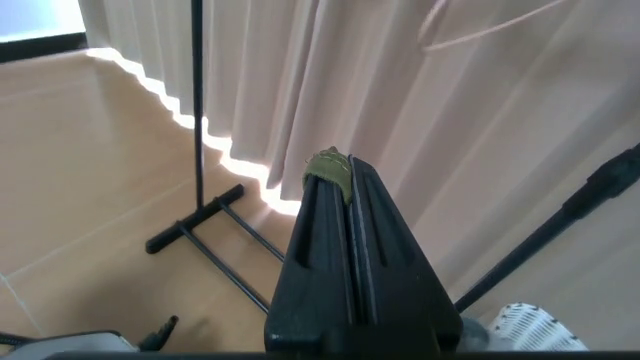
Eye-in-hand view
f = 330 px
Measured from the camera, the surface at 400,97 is 0.767 metres away.
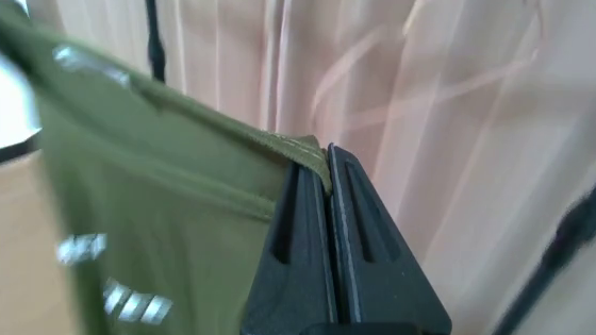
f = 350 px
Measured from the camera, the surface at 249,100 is 0.904 metres away.
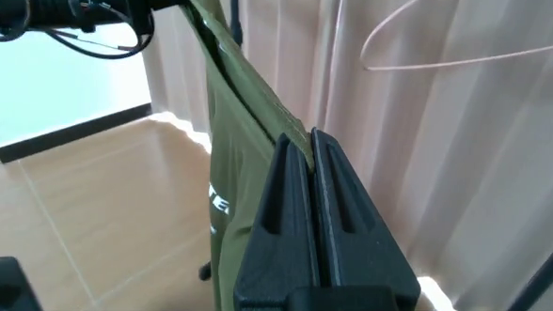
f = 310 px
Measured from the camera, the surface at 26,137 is 1.604 metres away.
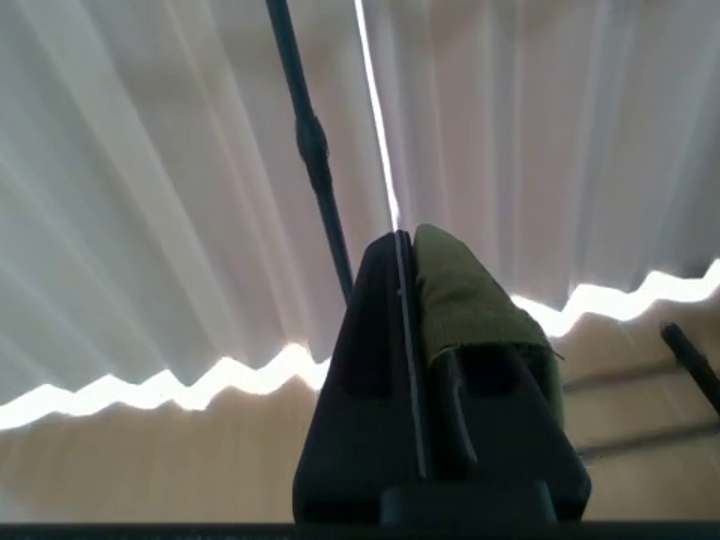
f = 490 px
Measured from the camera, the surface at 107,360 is 1.242 metres away.
